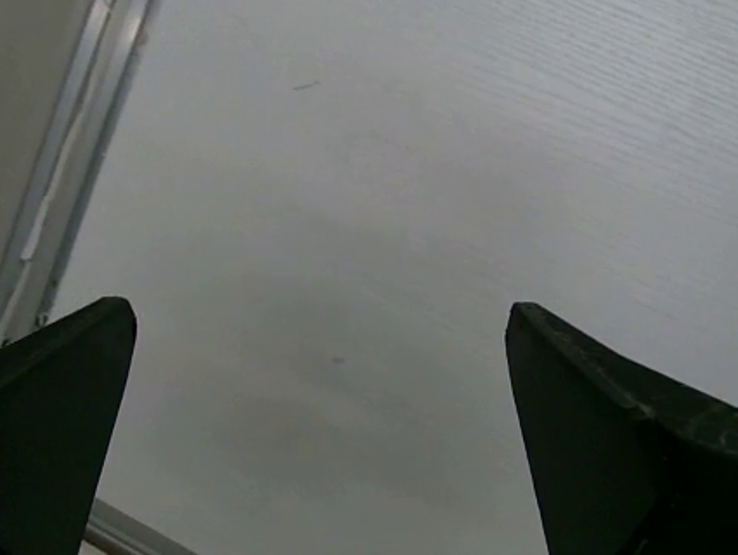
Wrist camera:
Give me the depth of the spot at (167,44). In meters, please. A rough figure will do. 0.33 meters.
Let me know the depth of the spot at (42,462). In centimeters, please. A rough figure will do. 11 centimeters.
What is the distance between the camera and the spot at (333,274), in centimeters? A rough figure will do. 34 centimeters.
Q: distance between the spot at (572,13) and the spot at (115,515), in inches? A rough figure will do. 14 inches.
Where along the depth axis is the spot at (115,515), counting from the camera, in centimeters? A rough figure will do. 38 centimeters.
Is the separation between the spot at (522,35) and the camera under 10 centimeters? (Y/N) N.
